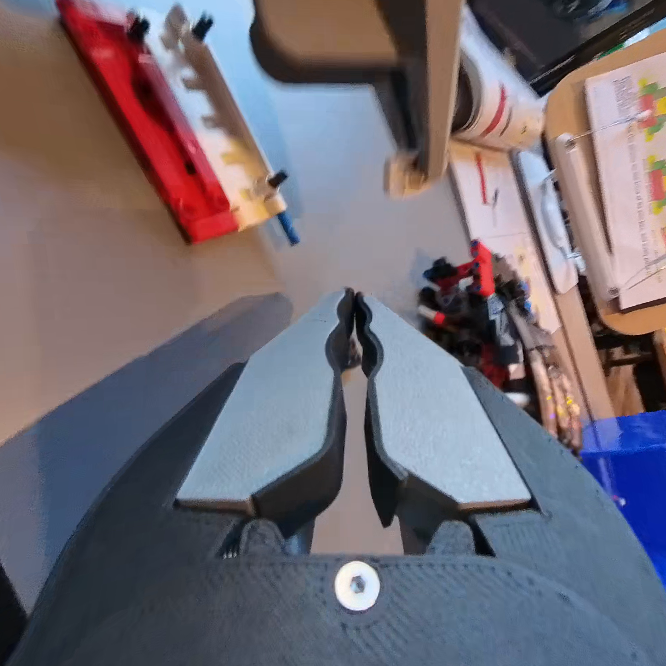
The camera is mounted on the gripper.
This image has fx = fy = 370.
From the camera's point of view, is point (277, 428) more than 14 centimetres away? no
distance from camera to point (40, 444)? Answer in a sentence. The camera sees point (40, 444) at a depth of 10.9 centimetres.
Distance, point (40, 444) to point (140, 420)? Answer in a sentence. From point (40, 444) to point (140, 420) it is 2.6 centimetres.
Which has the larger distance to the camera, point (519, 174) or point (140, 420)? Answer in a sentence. Between point (519, 174) and point (140, 420), the object deeper in the scene is point (519, 174).
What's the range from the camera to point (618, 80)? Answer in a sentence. In this image, the depth of point (618, 80) is roughly 40.9 centimetres.
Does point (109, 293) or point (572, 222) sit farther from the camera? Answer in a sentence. Of the two, point (109, 293) and point (572, 222), the farther is point (572, 222).
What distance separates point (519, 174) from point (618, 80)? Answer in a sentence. Measured point to point, point (519, 174) and point (618, 80) are 13.9 centimetres apart.
